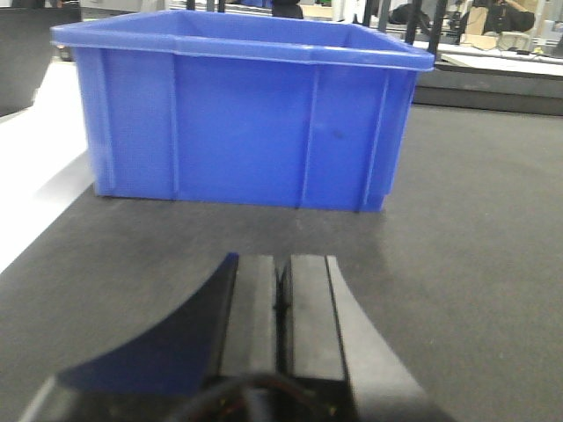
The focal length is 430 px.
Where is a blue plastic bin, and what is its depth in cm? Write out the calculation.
Location: (220, 107)
Edge pixels: (83, 99), (405, 118)
Apparent size = √((405 − 83)² + (118 − 99)²) = 323 px
True size ≈ 31.7 cm
Distance from the camera = focal length × true size ÷ apparent size = 430 × 31.7 ÷ 323 = 42.2 cm
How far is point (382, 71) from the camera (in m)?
0.411
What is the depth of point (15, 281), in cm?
33.4
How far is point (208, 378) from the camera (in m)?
0.066
